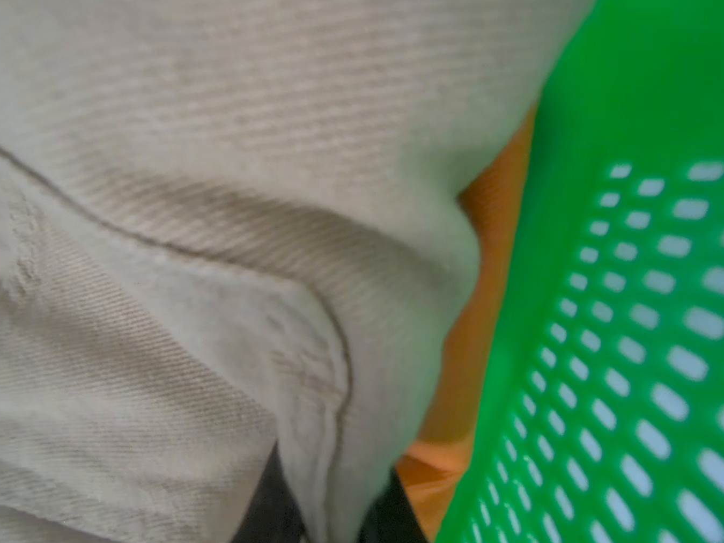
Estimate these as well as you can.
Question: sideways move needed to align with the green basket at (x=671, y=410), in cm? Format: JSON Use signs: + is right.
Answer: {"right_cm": 9.8}

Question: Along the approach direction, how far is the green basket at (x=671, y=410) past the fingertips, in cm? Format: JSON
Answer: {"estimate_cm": 1.0}

